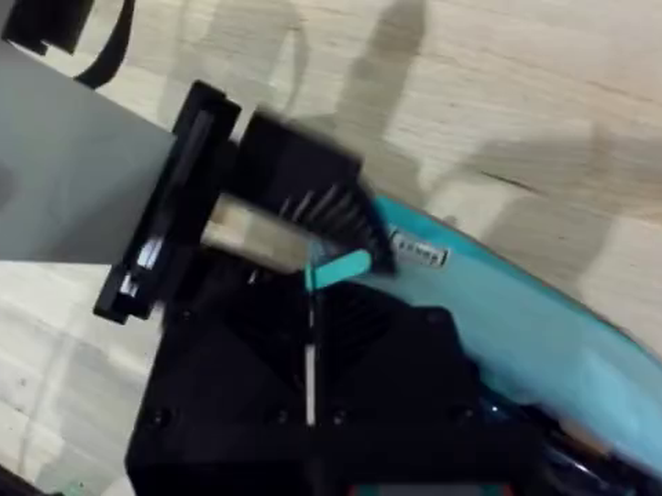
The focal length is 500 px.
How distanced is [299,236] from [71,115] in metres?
0.22

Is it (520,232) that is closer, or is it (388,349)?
(388,349)

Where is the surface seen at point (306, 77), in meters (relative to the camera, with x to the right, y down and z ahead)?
(-0.017, -0.116, 0.341)

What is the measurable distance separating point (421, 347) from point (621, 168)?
0.23 meters

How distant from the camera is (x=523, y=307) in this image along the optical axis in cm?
26.6

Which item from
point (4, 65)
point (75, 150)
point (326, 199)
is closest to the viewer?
point (4, 65)

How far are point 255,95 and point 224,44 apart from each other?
0.04 m

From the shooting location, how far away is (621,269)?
0.30 metres

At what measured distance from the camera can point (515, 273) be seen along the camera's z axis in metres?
0.29

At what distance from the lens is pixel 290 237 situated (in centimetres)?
35.3

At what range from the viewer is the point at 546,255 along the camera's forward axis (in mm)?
308

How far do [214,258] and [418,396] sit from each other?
108 mm

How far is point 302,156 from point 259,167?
1.9cm

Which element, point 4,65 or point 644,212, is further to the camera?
point 644,212

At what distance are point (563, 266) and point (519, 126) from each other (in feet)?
0.29

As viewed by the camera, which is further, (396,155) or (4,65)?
(396,155)

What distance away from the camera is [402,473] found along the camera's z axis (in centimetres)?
10.0

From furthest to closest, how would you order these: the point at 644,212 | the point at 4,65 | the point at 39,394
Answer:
the point at 39,394
the point at 644,212
the point at 4,65

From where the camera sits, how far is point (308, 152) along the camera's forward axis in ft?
0.69

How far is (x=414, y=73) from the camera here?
321mm

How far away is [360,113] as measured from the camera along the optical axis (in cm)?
33.3

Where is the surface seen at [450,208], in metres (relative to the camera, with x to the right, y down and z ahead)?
(0.075, -0.025, 0.321)

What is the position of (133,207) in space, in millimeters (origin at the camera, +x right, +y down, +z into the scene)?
(-72, -15, 181)
